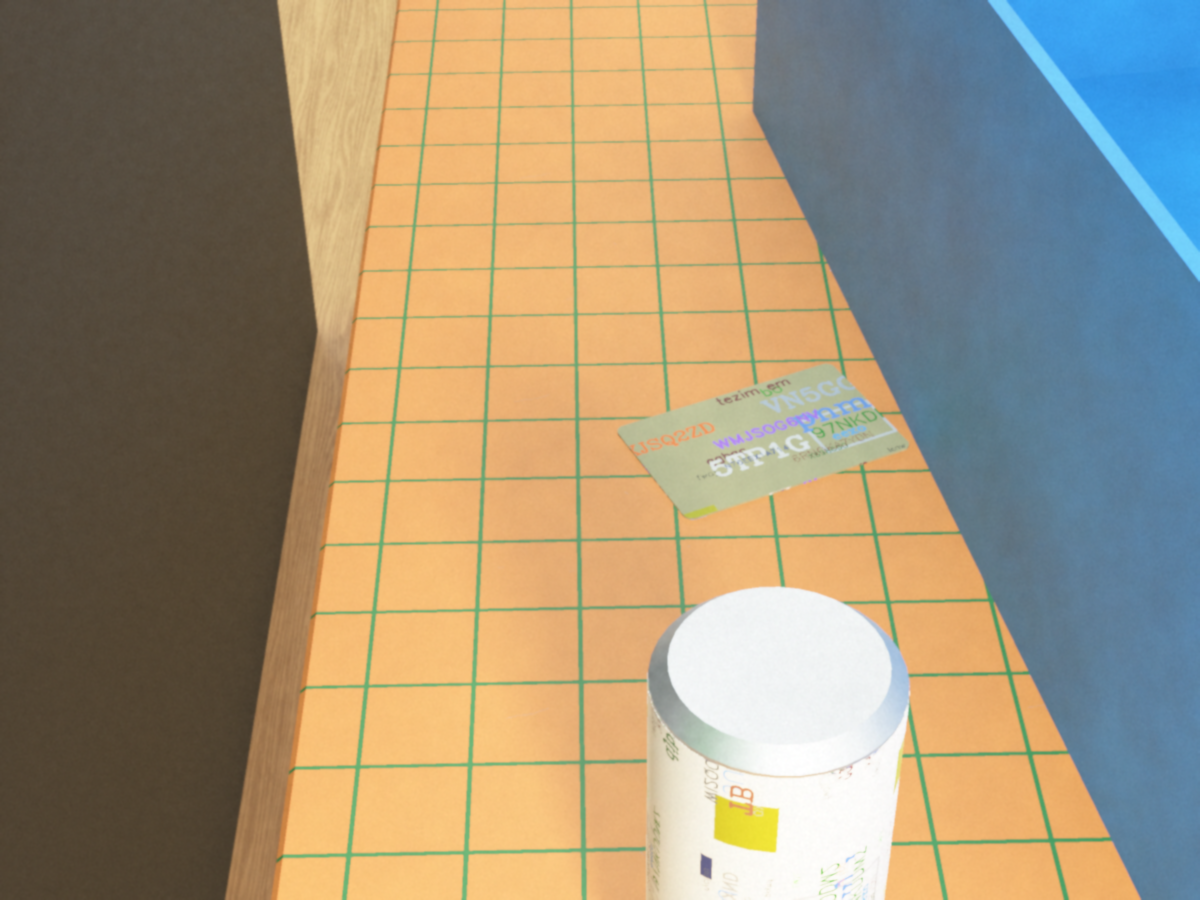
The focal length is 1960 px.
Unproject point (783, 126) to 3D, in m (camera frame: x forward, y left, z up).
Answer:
(0.794, -0.074, 0.131)

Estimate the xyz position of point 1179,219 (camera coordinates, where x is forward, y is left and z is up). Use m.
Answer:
(0.768, -0.227, 0.090)

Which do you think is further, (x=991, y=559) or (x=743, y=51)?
(x=743, y=51)

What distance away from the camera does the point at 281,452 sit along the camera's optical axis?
61.29 inches

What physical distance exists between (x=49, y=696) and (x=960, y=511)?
0.45 metres

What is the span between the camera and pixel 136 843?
3.399 feet

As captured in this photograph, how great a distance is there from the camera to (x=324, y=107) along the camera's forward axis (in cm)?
211.2

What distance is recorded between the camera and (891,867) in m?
0.52

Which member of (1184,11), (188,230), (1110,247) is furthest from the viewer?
(188,230)

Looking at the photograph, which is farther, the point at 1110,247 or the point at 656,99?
the point at 656,99

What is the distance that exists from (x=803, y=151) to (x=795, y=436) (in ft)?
0.50

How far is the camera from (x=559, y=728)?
1.851 ft

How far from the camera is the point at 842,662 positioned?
15.57 inches

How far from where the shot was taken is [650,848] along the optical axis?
42.2 cm

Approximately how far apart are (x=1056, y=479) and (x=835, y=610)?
15.4 centimetres

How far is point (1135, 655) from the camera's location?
19.63 inches

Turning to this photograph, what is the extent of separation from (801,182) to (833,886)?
423 mm

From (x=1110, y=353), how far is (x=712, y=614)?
14.7 cm

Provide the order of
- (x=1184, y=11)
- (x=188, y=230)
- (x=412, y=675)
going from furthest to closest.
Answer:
(x=188, y=230), (x=1184, y=11), (x=412, y=675)

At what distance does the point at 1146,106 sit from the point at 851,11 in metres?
0.22

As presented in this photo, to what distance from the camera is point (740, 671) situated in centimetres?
39.4

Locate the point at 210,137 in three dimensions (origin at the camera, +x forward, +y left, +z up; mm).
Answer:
(1282, 255, 204)
